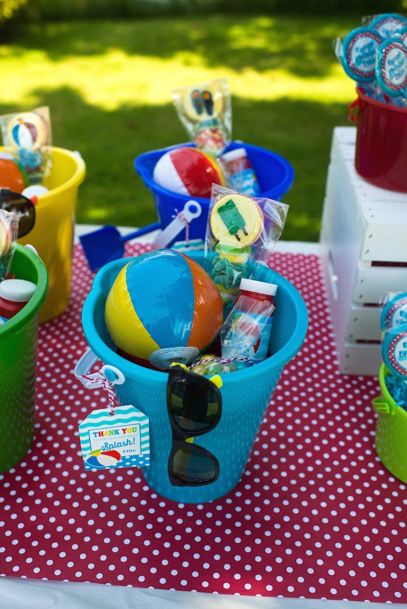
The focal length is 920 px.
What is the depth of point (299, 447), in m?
0.991
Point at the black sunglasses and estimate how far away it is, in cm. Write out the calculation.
Position in the image: (190, 424)
Opposite edges: (191, 372), (192, 485)
Apparent size = √((192 - 191)² + (485 - 372)²) = 113 px
Physical size ≈ 9.8 cm
Depth = focal length × physical size / apparent size = 920 × 9.8 / 113 = 79.8 cm
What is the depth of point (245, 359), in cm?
85.7
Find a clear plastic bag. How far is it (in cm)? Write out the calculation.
Position in the image: (239, 236)
Opposite edges: (224, 305), (253, 197)
Apparent size = √((253 - 224)² + (305 - 197)²) = 112 px
Physical size ≈ 11.3 cm
Depth = focal length × physical size / apparent size = 920 × 11.3 / 112 = 92.8 cm
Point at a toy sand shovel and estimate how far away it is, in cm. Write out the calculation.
Position in the image: (115, 241)
Opposite edges: (84, 252), (200, 214)
Apparent size = √((200 - 84)² + (252 - 214)²) = 122 px
Physical size ≈ 15.8 cm
Depth = focal length × physical size / apparent size = 920 × 15.8 / 122 = 119.1 cm
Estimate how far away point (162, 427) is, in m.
0.841
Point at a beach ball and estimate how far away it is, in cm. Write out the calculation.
Position in the image: (162, 305)
Opposite edges: (104, 316), (219, 294)
Apparent size = √((219 - 104)² + (316 - 294)²) = 117 px
Physical size ≈ 10.8 cm
Depth = focal length × physical size / apparent size = 920 × 10.8 / 117 = 84.9 cm
